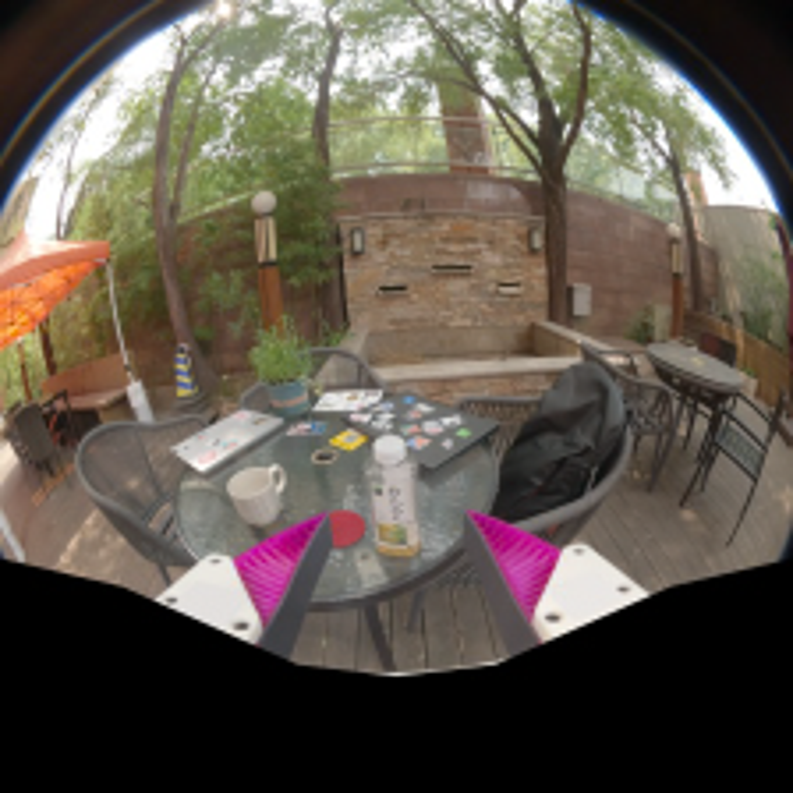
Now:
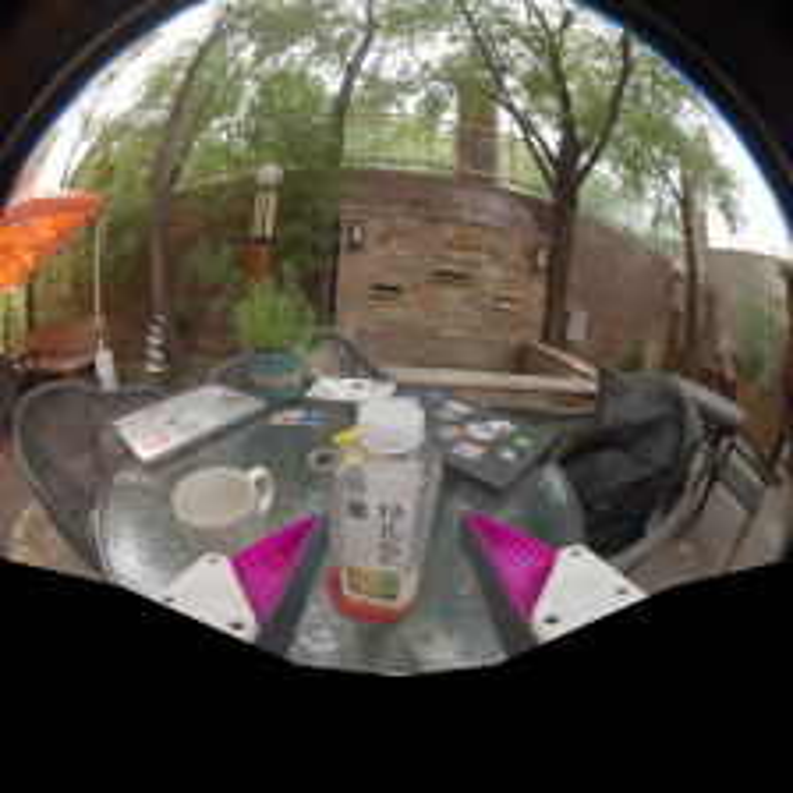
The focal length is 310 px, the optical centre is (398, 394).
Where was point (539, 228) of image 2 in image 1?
[533, 209]
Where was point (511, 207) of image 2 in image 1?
[502, 192]
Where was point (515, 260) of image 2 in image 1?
[512, 244]
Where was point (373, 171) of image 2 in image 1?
[363, 178]
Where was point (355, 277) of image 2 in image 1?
[362, 282]
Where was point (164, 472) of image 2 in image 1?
[216, 477]
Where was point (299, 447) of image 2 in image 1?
[306, 450]
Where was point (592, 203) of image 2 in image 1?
[584, 176]
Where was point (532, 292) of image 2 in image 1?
[533, 273]
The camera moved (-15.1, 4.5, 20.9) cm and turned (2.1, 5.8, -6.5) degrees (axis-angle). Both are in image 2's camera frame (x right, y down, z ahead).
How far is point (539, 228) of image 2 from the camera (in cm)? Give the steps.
In image 1: (533, 209)
Lens distortion: too large to triangulate
Depth ~ 316.7 cm
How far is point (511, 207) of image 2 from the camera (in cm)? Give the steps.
In image 1: (502, 192)
Lens distortion: too large to triangulate
Depth ~ 306.8 cm
